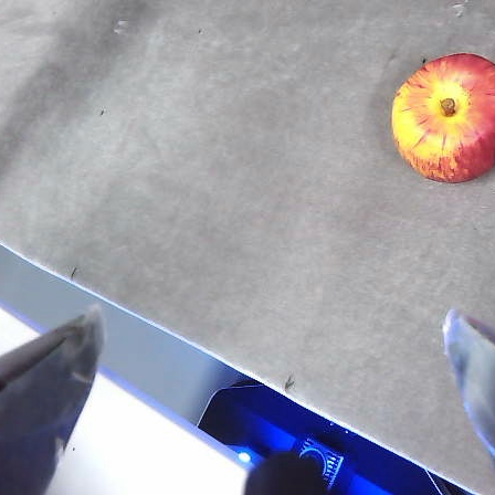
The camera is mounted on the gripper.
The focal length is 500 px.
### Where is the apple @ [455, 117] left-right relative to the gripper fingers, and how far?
3.9 inches right

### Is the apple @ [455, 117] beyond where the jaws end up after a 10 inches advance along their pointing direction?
no

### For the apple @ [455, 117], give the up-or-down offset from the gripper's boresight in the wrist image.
1.1 inches up

